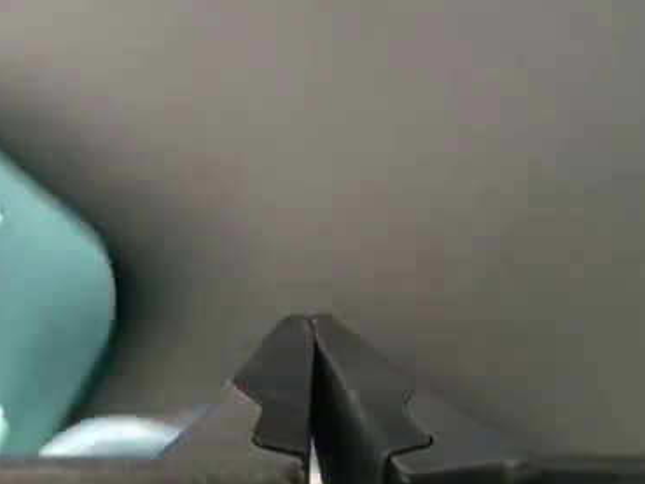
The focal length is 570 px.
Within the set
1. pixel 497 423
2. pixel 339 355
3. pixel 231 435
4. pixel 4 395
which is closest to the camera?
pixel 231 435

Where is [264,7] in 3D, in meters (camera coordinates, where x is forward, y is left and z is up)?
(0.184, 0.019, 0.076)

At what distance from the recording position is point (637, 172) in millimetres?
156

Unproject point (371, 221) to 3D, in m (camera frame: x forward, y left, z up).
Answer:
(0.176, -0.014, 0.006)

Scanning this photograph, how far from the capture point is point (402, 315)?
17.4 centimetres

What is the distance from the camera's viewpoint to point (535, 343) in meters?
0.16

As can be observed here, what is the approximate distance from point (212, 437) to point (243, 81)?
0.15 m

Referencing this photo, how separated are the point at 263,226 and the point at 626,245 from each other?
0.337ft

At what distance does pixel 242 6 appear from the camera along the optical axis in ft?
0.61

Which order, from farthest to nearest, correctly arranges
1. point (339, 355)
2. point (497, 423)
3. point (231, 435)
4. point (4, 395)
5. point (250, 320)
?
1. point (250, 320)
2. point (497, 423)
3. point (4, 395)
4. point (339, 355)
5. point (231, 435)

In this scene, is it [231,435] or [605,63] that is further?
[605,63]

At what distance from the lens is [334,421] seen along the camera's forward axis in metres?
0.08

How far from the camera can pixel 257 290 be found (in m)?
0.19

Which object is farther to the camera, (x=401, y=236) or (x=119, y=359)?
(x=119, y=359)

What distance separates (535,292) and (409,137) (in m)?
0.06

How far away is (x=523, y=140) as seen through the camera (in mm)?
163

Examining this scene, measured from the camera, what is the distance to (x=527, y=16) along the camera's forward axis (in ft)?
0.53

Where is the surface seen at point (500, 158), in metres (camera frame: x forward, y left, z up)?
(0.165, -0.049, 0.023)

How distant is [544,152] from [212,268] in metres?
0.11

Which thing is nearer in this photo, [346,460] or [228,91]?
[346,460]

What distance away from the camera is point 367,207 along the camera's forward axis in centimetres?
17.6

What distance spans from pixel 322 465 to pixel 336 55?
12.8 centimetres

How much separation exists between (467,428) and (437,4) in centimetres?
13.7
